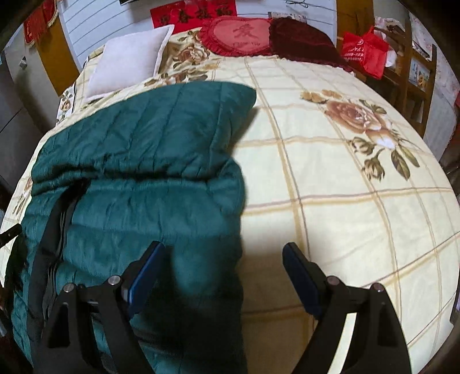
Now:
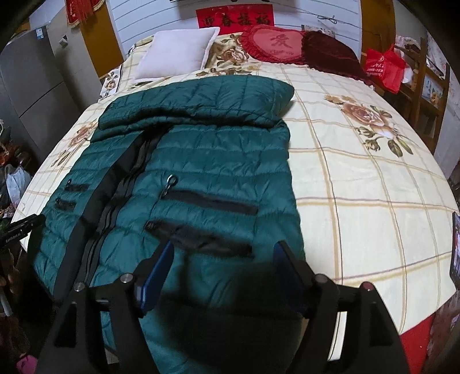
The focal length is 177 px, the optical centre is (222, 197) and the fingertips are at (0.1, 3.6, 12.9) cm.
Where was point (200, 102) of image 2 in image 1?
[108, 149]
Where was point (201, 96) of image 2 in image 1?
[115, 136]
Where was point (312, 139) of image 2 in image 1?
[285, 180]
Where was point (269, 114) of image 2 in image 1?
[205, 156]
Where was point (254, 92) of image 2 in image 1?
[184, 115]
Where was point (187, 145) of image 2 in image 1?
[98, 220]
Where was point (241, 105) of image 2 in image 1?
[158, 147]
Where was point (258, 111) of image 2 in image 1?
[185, 155]
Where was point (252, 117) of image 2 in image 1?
[176, 168]
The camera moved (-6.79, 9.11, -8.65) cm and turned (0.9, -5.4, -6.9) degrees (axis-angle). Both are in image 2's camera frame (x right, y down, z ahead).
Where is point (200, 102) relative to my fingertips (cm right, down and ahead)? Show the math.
Match in image 1: (108, 149)
Lens distortion: too large to triangulate
Estimated depth ≈ 26.2 cm
Right of the camera ≈ -3.6 cm
Down from the camera ≈ -15.7 cm
Offset = (right, down, depth) - fingertips = (-3.6, -15.7, 26.2) - (0.1, 3.6, 12.9) = (-3.7, -19.3, 13.3) cm
If I closed now, would that point be between the fingertips? no
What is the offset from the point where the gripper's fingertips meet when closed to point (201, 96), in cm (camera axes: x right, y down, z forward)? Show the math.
Match in image 1: (115, 136)
Lens distortion: too large to triangulate
Estimated depth ≈ 27.5 cm
Right of the camera ≈ -3.6 cm
Down from the camera ≈ -17.7 cm
Offset = (right, down, depth) - fingertips = (-3.6, -17.7, 27.5) - (0.1, 3.6, 12.9) = (-3.7, -21.3, 14.6) cm
If I closed now, would that point be between the fingertips? no
